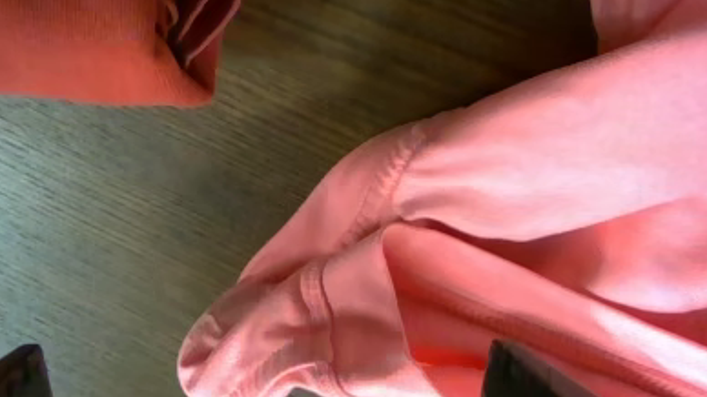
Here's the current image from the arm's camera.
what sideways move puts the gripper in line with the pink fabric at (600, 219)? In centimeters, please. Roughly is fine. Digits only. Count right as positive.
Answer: 7
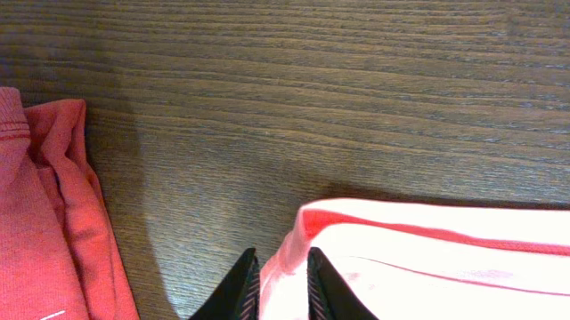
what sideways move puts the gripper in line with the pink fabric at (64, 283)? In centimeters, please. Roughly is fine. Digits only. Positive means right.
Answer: -10
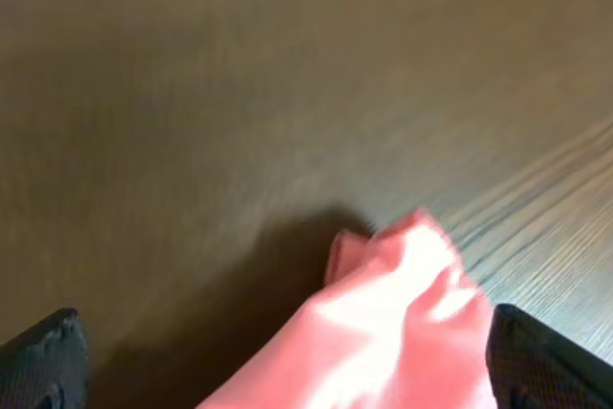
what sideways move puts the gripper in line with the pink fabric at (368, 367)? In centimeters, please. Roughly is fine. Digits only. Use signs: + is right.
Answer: 3
